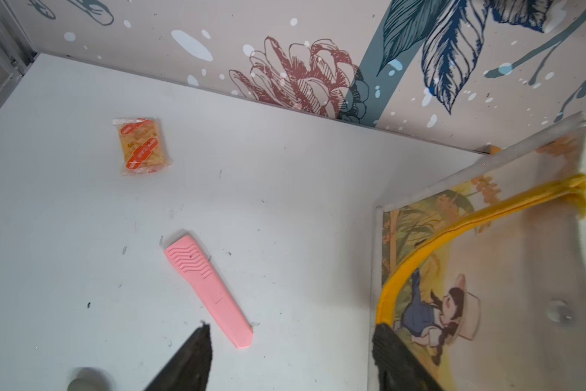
How far would my fingertips travel in a straight line to get to the pink knife? (in mm)
Answer: ~222mm
